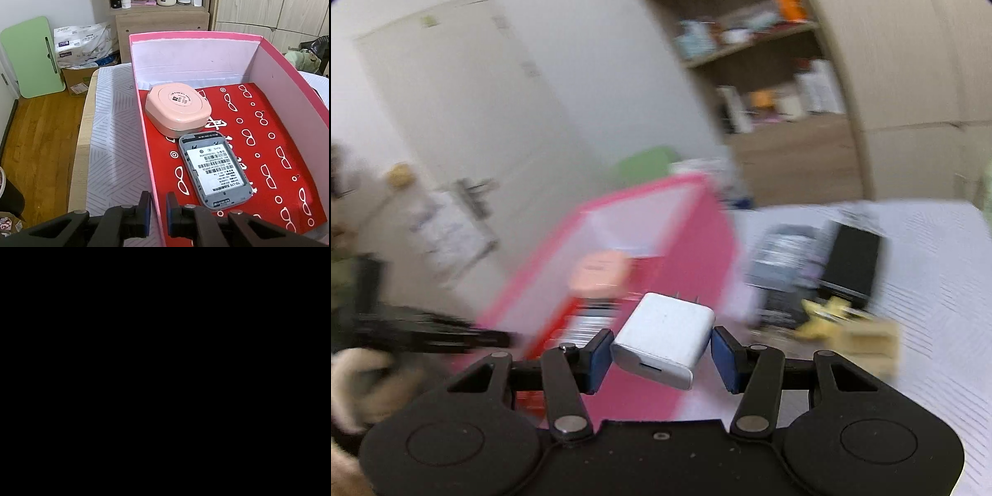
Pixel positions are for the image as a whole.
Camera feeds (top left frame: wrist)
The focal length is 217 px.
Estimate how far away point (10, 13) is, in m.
0.918
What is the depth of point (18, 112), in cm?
131.5
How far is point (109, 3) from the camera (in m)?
0.839
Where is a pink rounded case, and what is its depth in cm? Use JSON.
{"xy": [178, 108], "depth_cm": 25.4}
